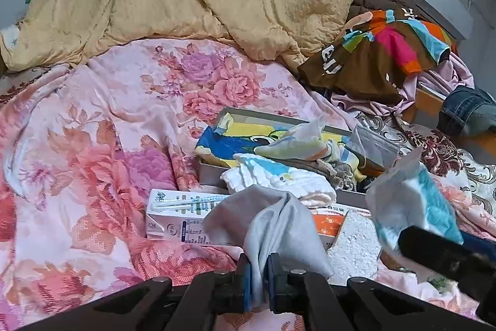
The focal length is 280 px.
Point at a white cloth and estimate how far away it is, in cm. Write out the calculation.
Pixel: (311, 188)
Edge pixels: (226, 170), (334, 191)
Size in pixels = sqrt((334 - 226)^2 + (191 - 170)^2) = 110 px
Actual size ≈ 14.3 cm
Distance from the camera = focal length * actual size / size in pixels = 280 * 14.3 / 110 = 36.4 cm
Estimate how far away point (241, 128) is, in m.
0.579
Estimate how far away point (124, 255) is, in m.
0.218
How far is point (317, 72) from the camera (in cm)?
79.2
